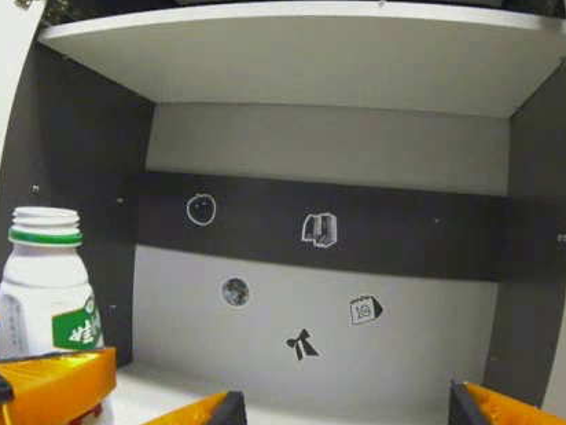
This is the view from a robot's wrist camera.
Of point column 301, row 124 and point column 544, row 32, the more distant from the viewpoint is point column 301, row 124.
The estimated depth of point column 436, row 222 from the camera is 49.7cm.
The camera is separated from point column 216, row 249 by 56.6cm.
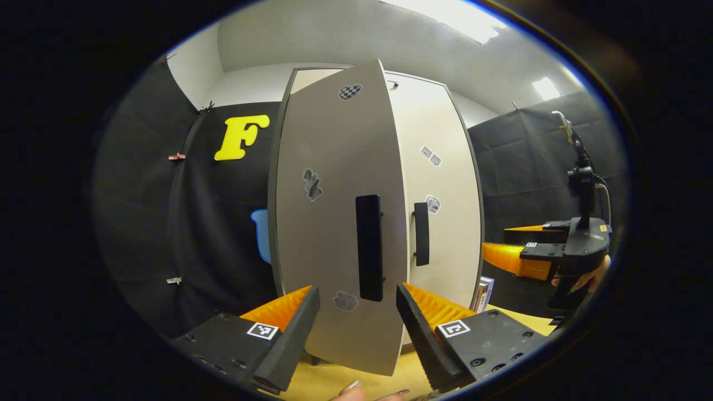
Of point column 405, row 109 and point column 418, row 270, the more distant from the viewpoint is point column 405, row 109.
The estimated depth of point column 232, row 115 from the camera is 74.4cm.
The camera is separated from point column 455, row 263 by 36.5cm.
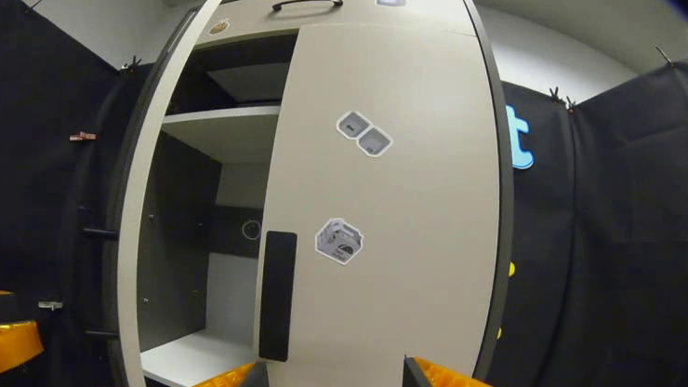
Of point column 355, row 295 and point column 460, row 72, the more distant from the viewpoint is point column 460, row 72.
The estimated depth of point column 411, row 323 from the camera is 26.7cm.
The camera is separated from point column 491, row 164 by 29.7cm.
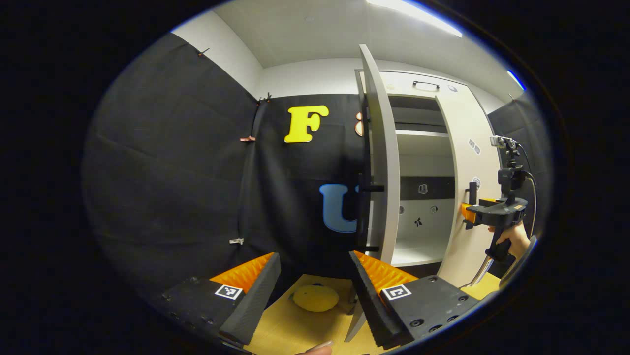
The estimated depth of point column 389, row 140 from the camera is 18.2cm.
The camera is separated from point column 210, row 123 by 61.4cm.
